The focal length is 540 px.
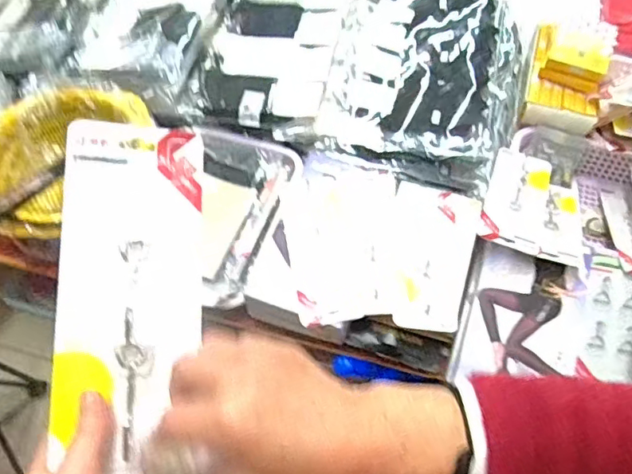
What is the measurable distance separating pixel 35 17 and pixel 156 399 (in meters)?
0.944

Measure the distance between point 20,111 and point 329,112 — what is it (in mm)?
509

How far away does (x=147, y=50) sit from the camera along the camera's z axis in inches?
38.45

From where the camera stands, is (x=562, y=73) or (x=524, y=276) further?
(x=562, y=73)

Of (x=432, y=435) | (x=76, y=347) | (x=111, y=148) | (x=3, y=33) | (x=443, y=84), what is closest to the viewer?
(x=432, y=435)

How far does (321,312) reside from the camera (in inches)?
30.42

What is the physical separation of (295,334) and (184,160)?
0.449 m

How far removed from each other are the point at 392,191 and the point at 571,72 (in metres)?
0.391

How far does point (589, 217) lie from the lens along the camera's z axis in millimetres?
954

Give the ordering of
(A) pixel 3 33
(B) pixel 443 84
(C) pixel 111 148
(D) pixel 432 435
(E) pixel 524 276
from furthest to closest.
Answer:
(A) pixel 3 33
(B) pixel 443 84
(E) pixel 524 276
(C) pixel 111 148
(D) pixel 432 435

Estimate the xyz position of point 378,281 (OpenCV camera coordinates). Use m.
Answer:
(0.093, 0.067, 0.795)

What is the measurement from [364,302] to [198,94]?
508 millimetres

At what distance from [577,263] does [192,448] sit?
2.149 feet

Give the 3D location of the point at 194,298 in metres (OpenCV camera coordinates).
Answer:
(-0.085, 0.044, 0.385)

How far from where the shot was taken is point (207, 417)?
29.4 centimetres

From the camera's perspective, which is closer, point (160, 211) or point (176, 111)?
point (160, 211)

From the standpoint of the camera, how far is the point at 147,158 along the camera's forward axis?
0.400 metres

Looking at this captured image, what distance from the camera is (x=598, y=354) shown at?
2.581 ft

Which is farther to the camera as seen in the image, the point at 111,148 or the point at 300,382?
the point at 111,148

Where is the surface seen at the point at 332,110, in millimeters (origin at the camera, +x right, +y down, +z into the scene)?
(30, -216, 945)

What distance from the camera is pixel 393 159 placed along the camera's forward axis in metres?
0.913

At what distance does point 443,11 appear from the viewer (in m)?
1.014

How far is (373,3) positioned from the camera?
1050 mm
